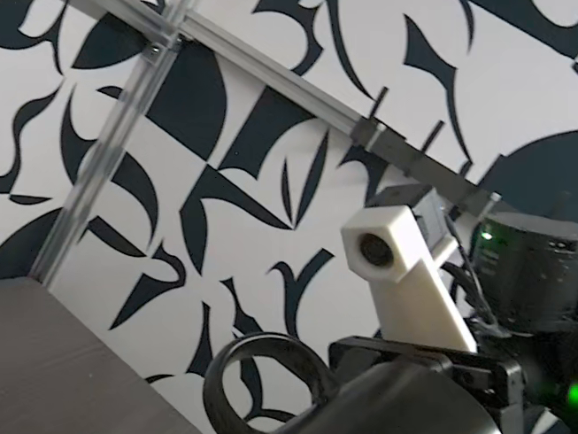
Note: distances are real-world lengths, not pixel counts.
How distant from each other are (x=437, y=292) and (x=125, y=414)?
0.558 m

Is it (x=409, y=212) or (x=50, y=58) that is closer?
(x=409, y=212)

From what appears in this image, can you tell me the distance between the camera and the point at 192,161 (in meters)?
0.937

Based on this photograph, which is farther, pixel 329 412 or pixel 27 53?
pixel 27 53

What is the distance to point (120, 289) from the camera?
949 mm

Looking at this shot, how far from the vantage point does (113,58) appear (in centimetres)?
87.1

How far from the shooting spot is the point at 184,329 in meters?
0.921

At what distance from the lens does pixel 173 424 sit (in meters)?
0.812

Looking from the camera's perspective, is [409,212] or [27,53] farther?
[27,53]

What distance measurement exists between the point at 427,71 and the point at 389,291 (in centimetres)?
59.7

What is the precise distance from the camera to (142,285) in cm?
94.0

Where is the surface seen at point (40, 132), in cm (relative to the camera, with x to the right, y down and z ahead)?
(-35.4, -11.5, 80.0)

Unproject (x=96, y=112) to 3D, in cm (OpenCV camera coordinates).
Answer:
(-30.5, -15.6, 90.5)

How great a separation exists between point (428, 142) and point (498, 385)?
586mm

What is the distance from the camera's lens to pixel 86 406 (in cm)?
70.9

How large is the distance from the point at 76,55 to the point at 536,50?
587 mm

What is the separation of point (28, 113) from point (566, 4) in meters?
0.686

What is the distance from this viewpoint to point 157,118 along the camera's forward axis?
954mm

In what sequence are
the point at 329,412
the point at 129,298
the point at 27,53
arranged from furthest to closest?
the point at 129,298 → the point at 27,53 → the point at 329,412

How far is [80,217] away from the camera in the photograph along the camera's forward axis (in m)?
0.958

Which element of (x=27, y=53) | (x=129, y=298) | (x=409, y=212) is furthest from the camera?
(x=129, y=298)

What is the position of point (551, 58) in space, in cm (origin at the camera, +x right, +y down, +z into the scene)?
(30.7, -17.8, 84.5)

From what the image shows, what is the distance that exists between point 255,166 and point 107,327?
1.143ft
